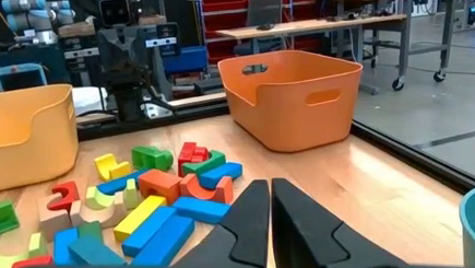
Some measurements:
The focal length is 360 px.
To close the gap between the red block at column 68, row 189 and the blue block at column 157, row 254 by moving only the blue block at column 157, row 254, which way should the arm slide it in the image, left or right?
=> left
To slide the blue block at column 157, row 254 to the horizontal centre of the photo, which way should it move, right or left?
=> right
